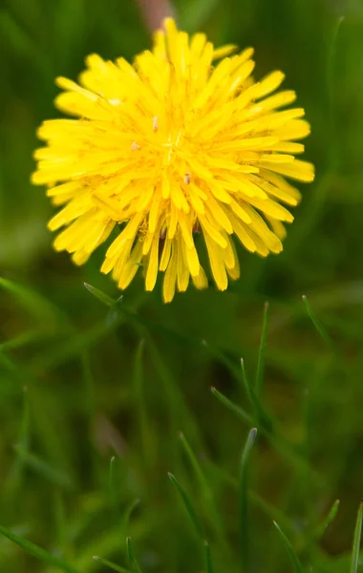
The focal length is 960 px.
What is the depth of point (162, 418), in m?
0.187
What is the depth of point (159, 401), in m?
0.188
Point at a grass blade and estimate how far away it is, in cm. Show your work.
Position in the image: (245, 498)
Edges: (244, 569), (253, 428)
Size in pixels = √((253 - 244)² + (569 - 428)²) = 141 px
Real size ≈ 2.2 cm
Depth = focal length × real size / size in pixels = 960 × 2.2 / 141 = 15.0 cm
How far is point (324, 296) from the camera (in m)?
0.186
